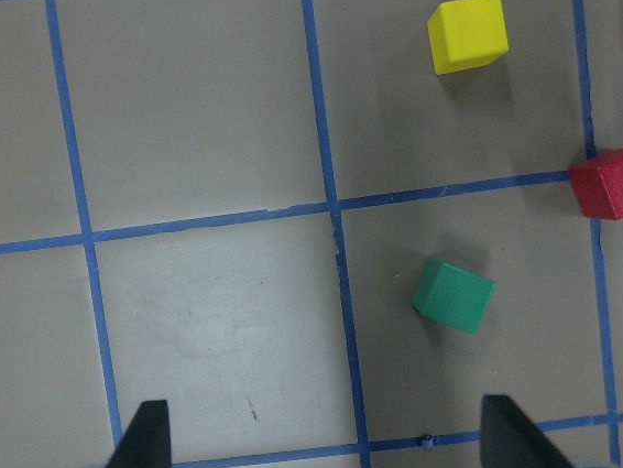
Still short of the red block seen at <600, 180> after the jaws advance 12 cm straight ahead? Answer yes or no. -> Yes.
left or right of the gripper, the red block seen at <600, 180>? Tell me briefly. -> To line up with the red block seen at <600, 180>, the gripper must shift right.
